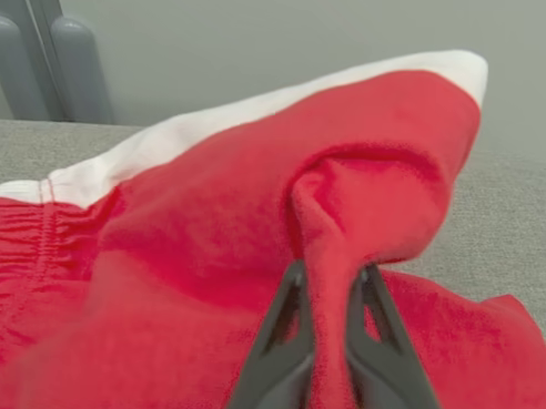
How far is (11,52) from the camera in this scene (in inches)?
22.58

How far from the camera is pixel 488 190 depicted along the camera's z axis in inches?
13.27

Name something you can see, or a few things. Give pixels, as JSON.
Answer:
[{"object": "red garment", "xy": [101, 386]}, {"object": "waistband", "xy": [28, 247]}]

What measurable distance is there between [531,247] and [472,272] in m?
0.049

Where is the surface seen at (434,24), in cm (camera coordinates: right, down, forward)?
(16.6, -18.2, 55.7)

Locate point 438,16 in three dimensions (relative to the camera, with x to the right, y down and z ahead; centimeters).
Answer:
(16.8, -18.9, 54.9)

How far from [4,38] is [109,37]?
0.099 meters

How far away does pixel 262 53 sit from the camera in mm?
585

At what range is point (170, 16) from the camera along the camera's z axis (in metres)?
0.549

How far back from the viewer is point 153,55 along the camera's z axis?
58.7 cm

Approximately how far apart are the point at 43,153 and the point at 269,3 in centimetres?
30.0

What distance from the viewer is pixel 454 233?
307 millimetres

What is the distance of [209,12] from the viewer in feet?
1.795

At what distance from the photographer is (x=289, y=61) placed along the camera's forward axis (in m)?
0.595
